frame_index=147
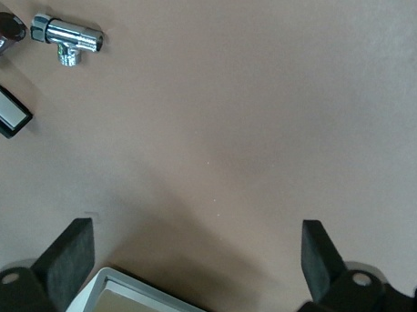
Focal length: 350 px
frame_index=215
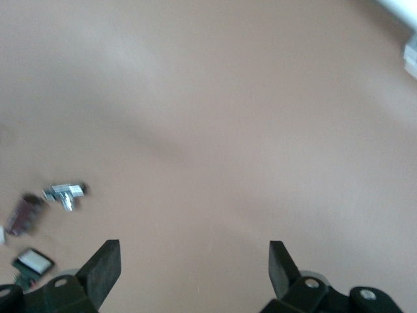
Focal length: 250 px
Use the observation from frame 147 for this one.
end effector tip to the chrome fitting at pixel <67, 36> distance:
8.7 in
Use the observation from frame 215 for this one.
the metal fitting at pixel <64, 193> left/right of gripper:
Left
